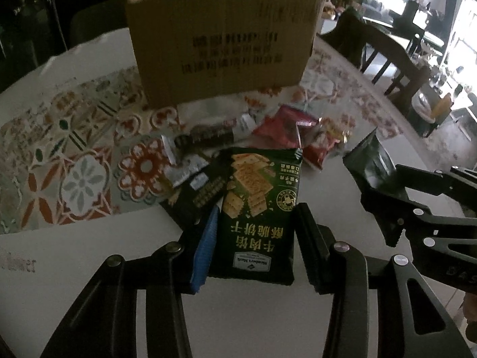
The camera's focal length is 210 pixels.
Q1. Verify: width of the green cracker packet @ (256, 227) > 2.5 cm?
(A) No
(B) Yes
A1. (B)

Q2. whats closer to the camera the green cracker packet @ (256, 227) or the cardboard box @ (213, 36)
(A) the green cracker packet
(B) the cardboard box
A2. (A)

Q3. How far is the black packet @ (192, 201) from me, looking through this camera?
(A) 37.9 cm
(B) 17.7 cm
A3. (B)

